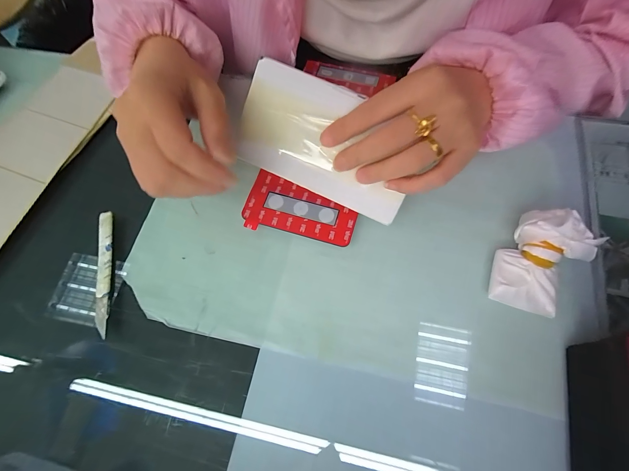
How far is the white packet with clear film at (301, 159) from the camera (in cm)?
22.9
